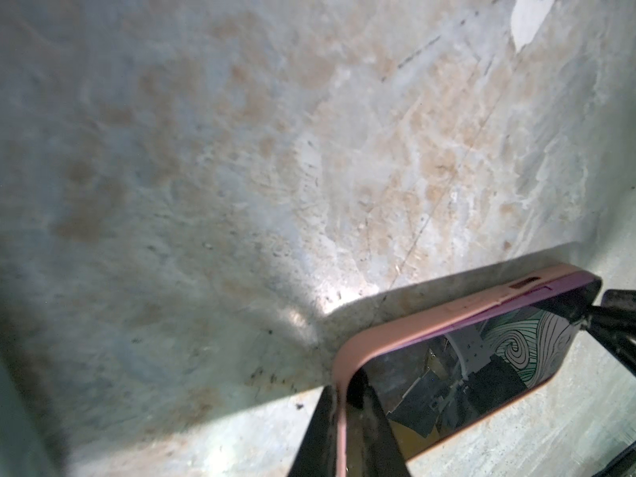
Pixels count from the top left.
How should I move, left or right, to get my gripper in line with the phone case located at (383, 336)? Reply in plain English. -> Right, no doubt.
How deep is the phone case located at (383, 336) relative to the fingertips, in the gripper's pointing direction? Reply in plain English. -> It's 0.010 meters.
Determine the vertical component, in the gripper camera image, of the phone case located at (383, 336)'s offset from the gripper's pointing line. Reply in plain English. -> Jog 0.018 meters up.
